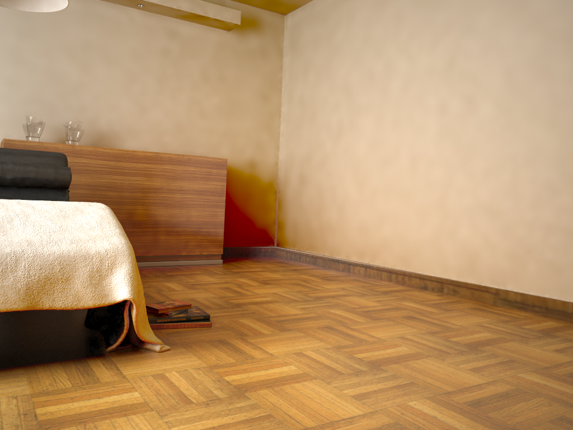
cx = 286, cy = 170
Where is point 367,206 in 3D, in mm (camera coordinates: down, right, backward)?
(280, 637, -3870)

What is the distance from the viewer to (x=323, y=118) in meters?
4.44

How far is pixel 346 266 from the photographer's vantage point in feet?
13.2

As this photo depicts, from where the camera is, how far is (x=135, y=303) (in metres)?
1.64

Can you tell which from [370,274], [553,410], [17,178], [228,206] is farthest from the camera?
[228,206]

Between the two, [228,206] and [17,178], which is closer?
[17,178]

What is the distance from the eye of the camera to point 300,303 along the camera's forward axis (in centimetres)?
270

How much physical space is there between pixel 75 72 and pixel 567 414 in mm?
3924

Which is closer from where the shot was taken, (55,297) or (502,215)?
(55,297)

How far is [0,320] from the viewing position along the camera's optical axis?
2084 mm

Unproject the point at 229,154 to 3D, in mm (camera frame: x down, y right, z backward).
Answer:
(-156, -550, -4736)

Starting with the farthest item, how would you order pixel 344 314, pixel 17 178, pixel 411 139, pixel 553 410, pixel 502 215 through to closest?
1. pixel 411 139
2. pixel 502 215
3. pixel 17 178
4. pixel 344 314
5. pixel 553 410

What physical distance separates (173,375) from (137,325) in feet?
0.82

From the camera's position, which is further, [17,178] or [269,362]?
[17,178]

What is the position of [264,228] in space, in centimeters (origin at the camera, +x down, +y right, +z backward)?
(57, -21, -492)

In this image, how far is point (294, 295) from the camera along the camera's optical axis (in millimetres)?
2922

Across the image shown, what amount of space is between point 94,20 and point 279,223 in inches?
98.1

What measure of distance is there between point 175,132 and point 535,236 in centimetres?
302

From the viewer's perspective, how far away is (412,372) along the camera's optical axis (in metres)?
1.64

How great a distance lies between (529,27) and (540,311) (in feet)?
5.20

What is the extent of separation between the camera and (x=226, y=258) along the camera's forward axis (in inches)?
180

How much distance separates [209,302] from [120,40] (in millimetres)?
2614

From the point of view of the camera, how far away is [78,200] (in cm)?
358
